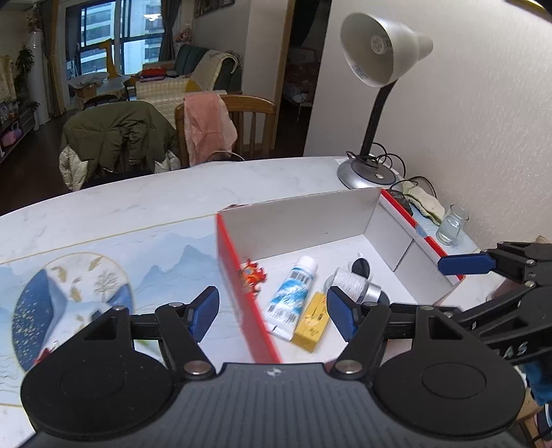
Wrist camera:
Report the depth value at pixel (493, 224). Somewhere near 50.0 cm.
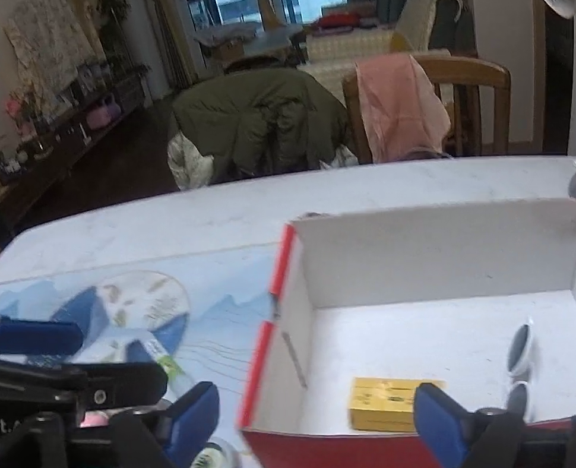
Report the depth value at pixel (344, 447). Somewhere near 22.0 cm.
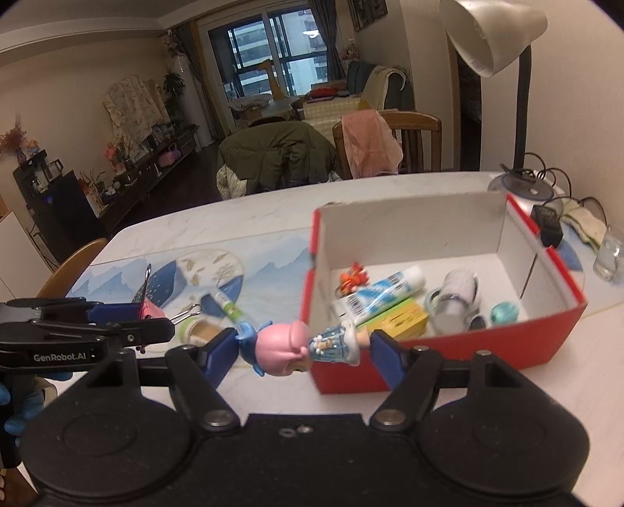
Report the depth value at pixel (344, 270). Somewhere near 43.7 cm.
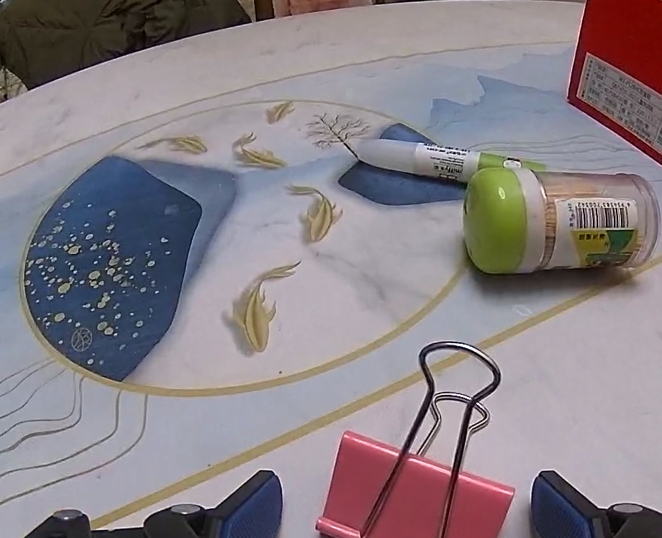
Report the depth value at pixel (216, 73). Somewhere near 42.9 cm.
